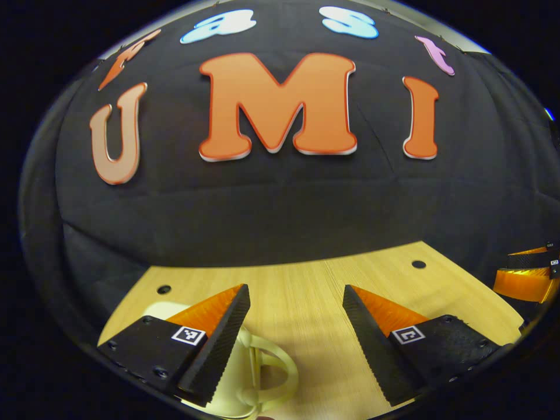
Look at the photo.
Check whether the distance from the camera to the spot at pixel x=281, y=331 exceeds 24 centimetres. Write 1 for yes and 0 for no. 1
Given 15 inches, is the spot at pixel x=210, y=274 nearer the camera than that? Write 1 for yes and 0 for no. 0
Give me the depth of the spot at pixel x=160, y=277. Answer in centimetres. That's 55.9 centimetres.
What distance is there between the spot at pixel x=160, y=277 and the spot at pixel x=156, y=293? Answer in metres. Best guess: 0.091 metres.
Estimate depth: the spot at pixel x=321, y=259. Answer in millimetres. About 562 millimetres from the camera.
